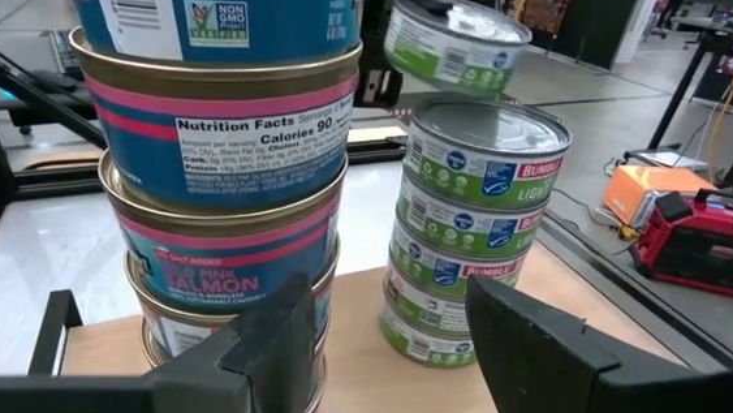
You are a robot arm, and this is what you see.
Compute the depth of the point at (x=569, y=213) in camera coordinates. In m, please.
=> 2.508 meters
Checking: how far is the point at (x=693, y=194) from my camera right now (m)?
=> 1.973 meters
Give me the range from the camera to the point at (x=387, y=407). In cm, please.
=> 25.0 centimeters
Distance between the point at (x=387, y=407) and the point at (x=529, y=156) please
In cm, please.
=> 16.6 centimeters
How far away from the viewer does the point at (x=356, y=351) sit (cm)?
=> 28.4 centimeters
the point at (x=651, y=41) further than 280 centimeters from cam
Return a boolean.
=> true
